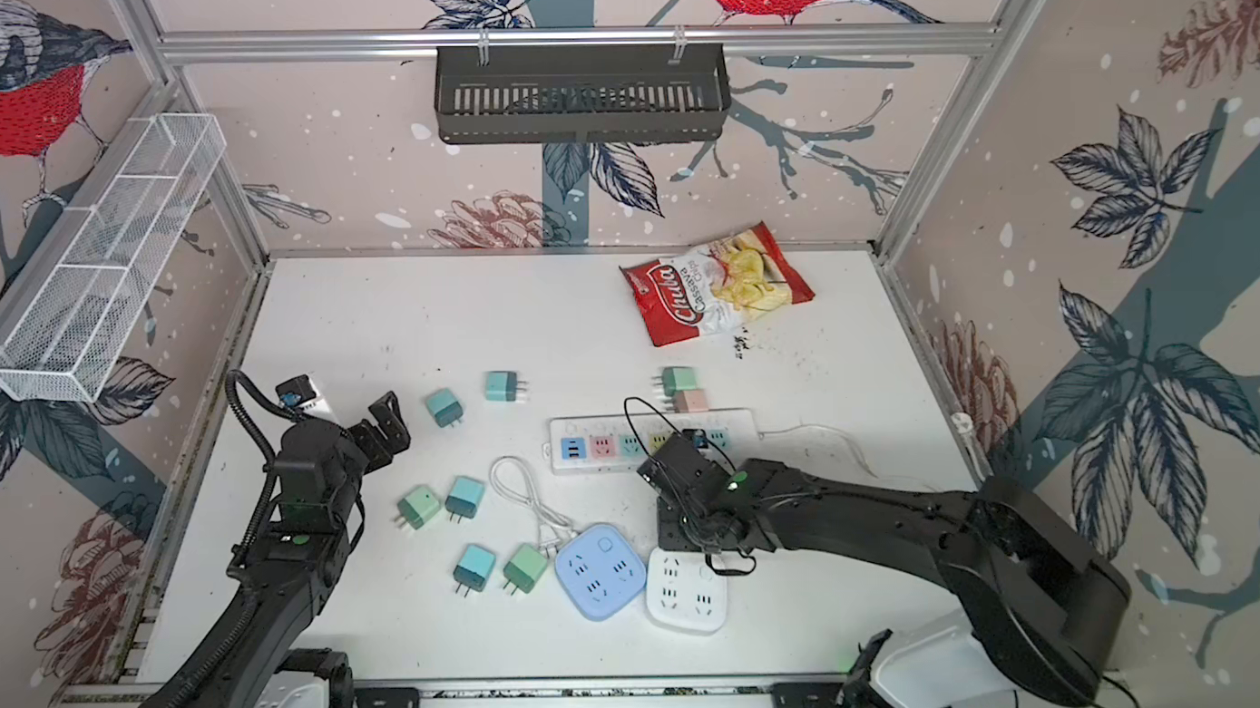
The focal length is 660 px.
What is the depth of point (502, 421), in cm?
100.2
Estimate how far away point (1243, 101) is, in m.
0.60
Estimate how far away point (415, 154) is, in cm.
112.2
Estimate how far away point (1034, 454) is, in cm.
90.0
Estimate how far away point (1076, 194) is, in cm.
80.1
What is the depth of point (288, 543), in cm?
63.3
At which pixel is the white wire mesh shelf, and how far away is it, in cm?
(62, 348), 71.0 cm
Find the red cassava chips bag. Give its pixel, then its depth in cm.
(702, 289), 112.2 cm
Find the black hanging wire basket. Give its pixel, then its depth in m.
(485, 95), 0.956 m
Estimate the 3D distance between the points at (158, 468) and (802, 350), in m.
1.02
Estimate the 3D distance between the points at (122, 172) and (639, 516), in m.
0.81
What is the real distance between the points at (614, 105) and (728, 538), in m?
0.70
